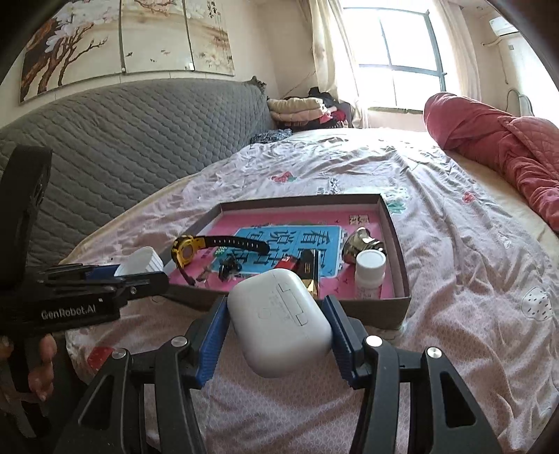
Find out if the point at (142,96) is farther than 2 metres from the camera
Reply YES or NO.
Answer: NO
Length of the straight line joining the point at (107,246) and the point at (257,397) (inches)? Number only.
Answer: 18.4
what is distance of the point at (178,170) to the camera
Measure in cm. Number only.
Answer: 85.8
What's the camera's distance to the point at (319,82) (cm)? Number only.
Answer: 206.3
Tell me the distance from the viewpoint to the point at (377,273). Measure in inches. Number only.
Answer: 6.1
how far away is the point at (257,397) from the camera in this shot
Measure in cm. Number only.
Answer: 13.2
